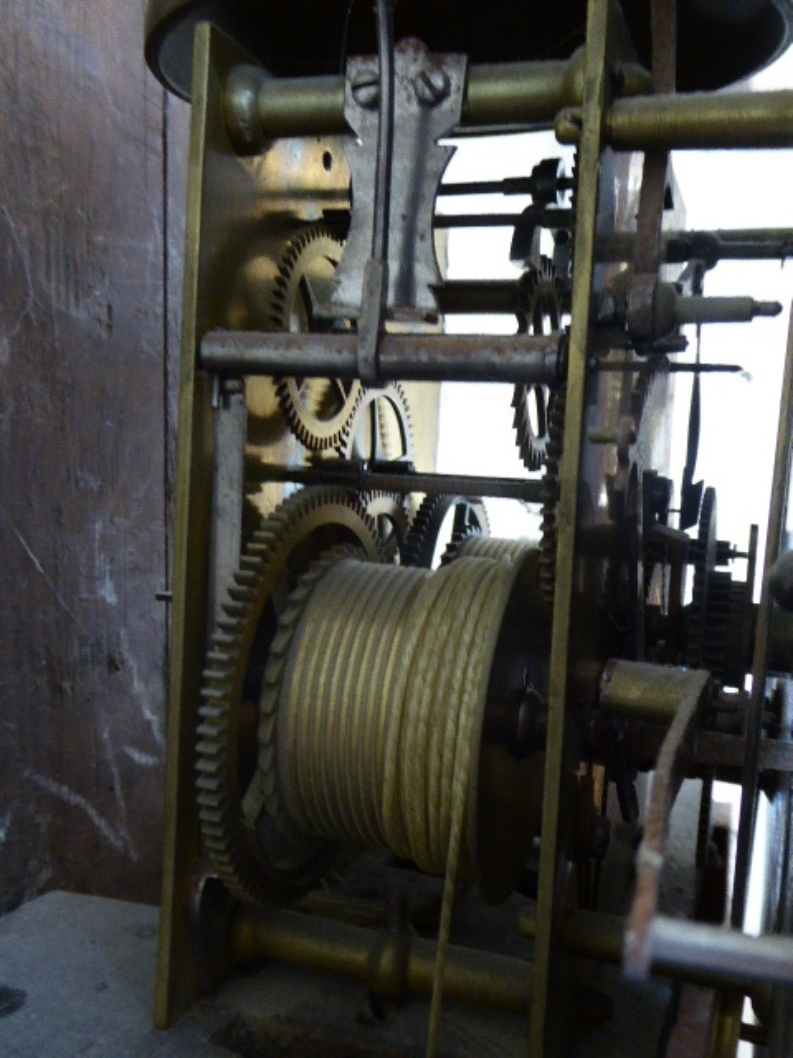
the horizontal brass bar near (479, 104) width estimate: 0.9 centimeters.
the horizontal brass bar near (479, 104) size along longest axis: 6.8 centimeters.
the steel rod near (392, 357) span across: 0.7 centimeters.
